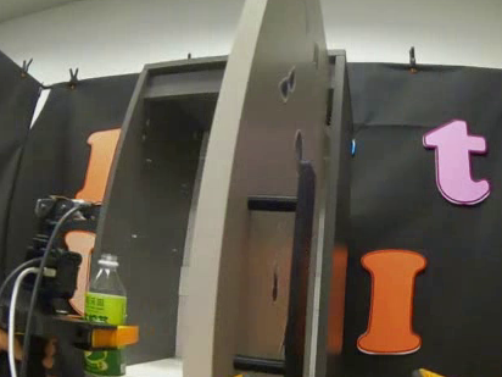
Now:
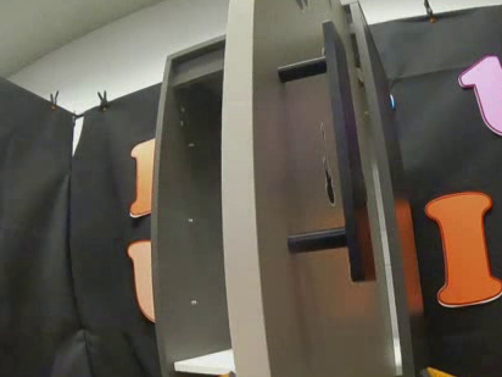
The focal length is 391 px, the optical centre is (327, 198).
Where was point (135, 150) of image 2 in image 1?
[93, 137]
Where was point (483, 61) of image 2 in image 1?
[451, 124]
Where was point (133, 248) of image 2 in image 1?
[73, 236]
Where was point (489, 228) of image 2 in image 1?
[418, 287]
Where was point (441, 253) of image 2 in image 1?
[369, 302]
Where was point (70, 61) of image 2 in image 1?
[49, 27]
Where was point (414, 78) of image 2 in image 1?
[380, 127]
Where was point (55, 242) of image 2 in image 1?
out of view
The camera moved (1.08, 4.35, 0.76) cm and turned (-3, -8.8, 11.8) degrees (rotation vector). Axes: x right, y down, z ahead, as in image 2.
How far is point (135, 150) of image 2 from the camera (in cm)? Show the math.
Match in image 1: (93, 137)
Lens distortion: too large to triangulate
Depth by eye ≈ 104.6 cm
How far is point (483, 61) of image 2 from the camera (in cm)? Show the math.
Match in image 1: (451, 124)
Lens distortion: too large to triangulate
Depth by eye ≈ 82.2 cm
